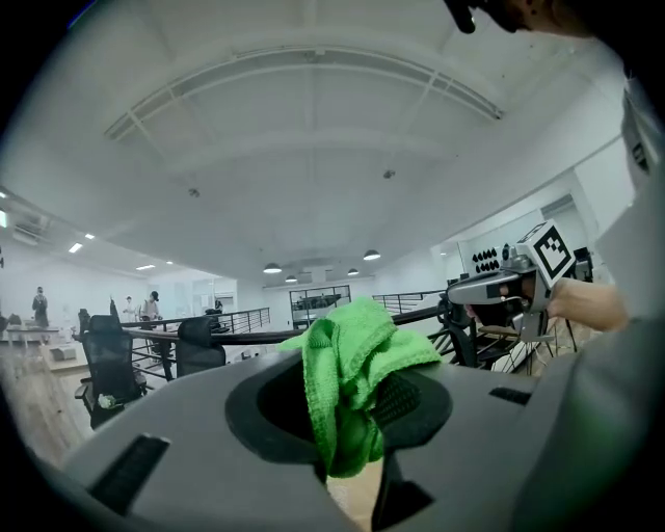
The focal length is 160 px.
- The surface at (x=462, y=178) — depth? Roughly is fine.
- About 2.4 metres.
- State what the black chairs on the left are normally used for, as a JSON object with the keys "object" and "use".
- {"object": "office chair", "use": "sitting on, usually while working at a desk"}
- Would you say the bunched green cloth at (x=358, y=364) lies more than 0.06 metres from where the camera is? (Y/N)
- Y.
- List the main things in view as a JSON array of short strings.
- ["green cloth", "grey gripper", "office chairs", "black railing", "ceiling lights", "hand", "handheld device with a black-and-white marker cube", "people in the background"]
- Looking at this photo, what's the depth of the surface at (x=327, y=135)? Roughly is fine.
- About 2.0 metres.
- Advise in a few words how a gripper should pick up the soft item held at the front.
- Pinch a fold and lift gently.
